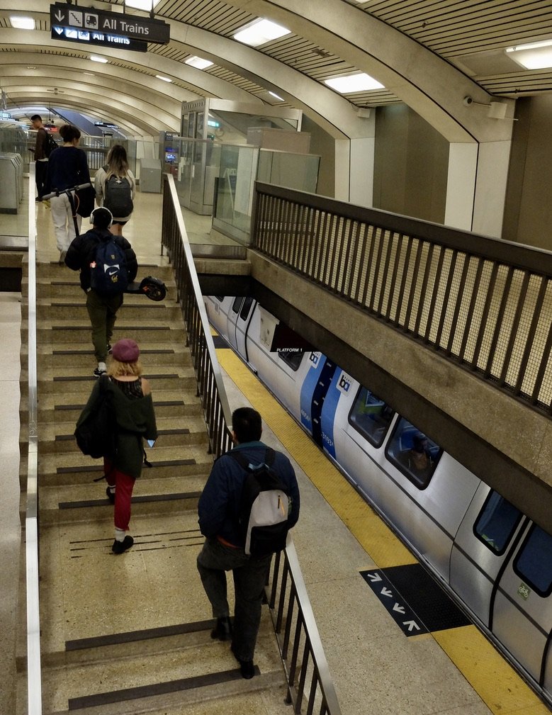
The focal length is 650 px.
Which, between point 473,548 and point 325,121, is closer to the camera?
point 473,548

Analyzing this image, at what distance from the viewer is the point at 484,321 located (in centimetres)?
455

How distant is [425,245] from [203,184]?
4.32m

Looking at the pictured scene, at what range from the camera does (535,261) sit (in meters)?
4.10

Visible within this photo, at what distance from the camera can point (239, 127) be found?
17.0 meters

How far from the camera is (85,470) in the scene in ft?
17.2

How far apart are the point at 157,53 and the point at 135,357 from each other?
18.6 meters

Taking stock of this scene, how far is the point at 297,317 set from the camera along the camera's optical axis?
7.66 meters

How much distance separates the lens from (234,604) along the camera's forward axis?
4172 millimetres

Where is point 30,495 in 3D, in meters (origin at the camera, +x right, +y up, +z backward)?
(-1.50, -0.84, -3.97)

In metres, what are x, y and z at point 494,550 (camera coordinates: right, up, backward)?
(2.08, -1.84, -6.20)

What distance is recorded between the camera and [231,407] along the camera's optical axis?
38.6 feet

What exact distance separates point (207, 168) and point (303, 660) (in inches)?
303

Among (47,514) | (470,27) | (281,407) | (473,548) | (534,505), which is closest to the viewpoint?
(534,505)

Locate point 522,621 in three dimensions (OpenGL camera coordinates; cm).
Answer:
(219, -234, -578)

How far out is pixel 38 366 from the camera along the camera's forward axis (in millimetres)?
6094

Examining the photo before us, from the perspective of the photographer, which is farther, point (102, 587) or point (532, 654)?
point (532, 654)

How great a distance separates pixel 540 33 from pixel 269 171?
156 inches

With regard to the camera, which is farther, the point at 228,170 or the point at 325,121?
the point at 325,121

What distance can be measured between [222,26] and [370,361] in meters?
11.8

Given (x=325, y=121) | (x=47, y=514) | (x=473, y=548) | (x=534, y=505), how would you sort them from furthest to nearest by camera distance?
(x=325, y=121) → (x=473, y=548) → (x=47, y=514) → (x=534, y=505)

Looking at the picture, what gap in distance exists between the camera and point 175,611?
14.2 ft

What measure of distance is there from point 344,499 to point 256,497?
18.1 ft
